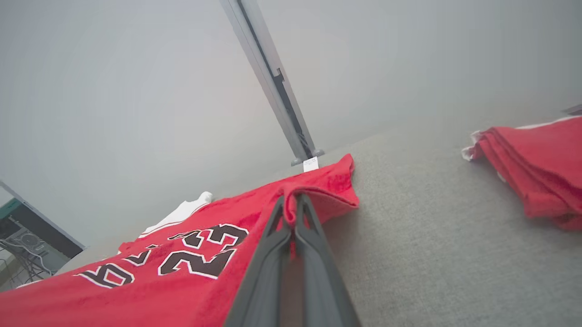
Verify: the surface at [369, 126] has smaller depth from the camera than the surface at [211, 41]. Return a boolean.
False
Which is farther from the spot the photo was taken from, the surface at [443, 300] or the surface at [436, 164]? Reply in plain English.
That's the surface at [436, 164].
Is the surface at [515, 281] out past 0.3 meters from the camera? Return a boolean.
False
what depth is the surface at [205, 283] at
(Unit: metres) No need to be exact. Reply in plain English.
Somewhere near 0.24 meters.
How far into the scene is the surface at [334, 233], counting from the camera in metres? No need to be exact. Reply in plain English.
About 0.24 meters from the camera.
